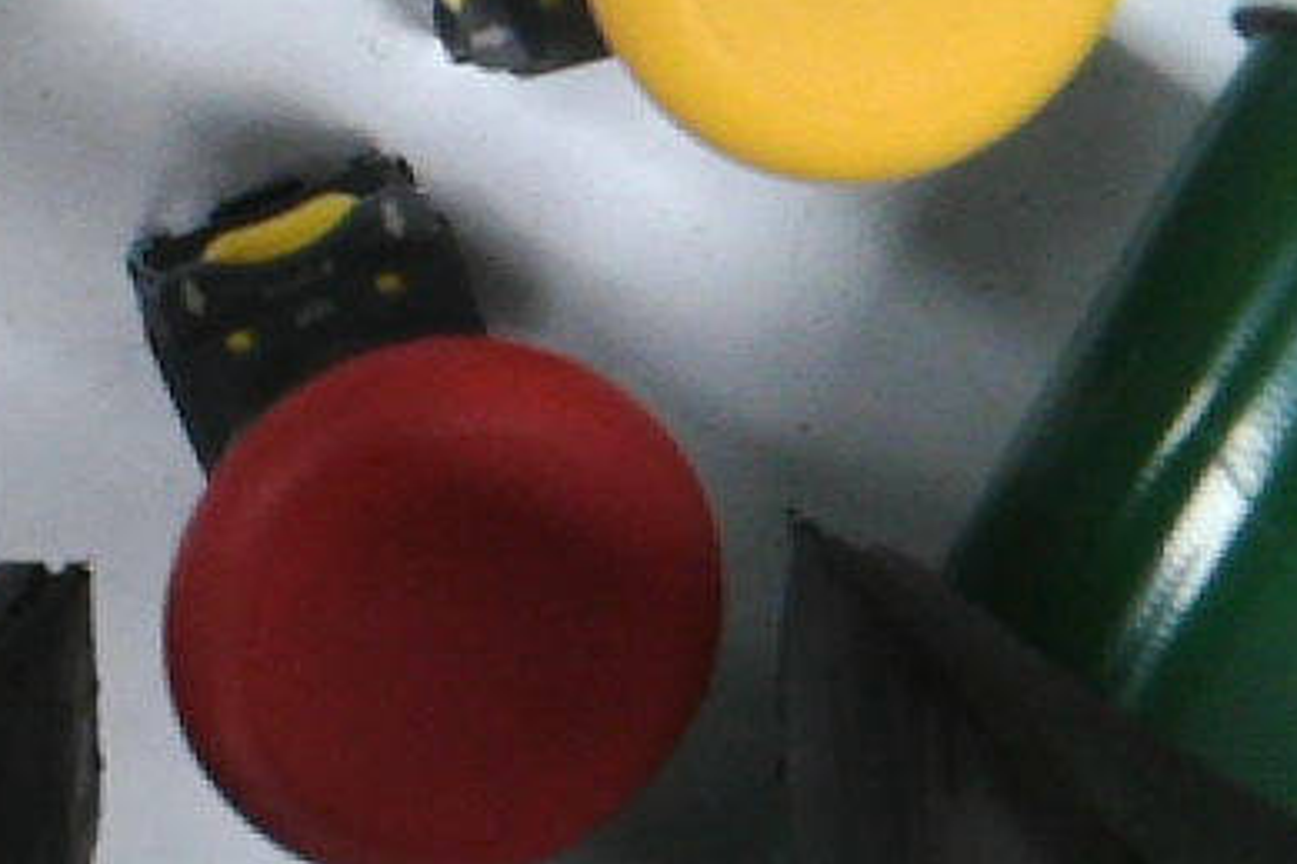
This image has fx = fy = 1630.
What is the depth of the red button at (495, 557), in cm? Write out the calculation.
Physical size ~ 3.8 cm
Edges: (243, 810), (641, 411)
Apparent size = sqrt((641 - 243)**2 + (810 - 411)**2) = 564 px
Distance = focal length * physical size / apparent size = 1630 * 3.8 / 564 = 11.0 cm
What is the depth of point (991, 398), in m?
0.20
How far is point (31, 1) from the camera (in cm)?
16.7
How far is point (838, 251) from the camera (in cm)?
19.3
